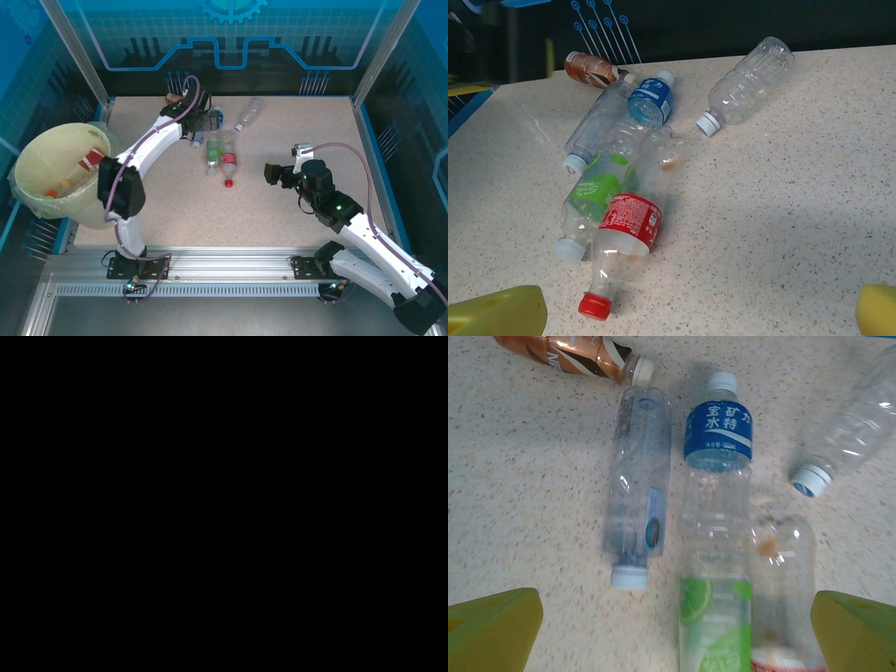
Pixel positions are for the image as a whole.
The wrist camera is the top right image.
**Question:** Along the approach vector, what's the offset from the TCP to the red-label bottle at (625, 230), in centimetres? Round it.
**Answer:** 20 cm

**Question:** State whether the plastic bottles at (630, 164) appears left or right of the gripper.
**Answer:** left

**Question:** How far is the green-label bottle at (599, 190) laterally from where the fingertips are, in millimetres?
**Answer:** left: 117 mm

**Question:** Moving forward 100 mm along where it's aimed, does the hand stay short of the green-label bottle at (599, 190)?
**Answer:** yes

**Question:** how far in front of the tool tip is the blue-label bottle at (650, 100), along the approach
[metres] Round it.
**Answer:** 0.40 m

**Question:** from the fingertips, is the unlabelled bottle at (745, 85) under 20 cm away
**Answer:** no

